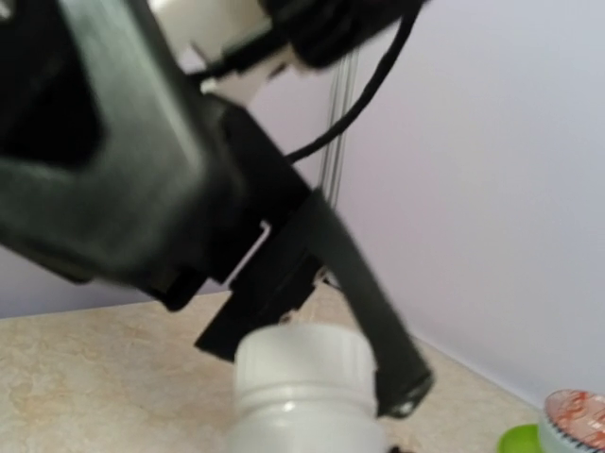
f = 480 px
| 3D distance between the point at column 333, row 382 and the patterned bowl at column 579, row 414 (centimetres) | 55 |
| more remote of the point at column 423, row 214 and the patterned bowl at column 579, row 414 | point at column 423, row 214 |
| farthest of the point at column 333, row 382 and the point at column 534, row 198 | point at column 534, row 198 |
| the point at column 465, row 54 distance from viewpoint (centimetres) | 70 |
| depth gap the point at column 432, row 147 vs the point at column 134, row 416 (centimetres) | 28 |
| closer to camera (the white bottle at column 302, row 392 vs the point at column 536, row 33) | white bottle at column 302, row 392 |
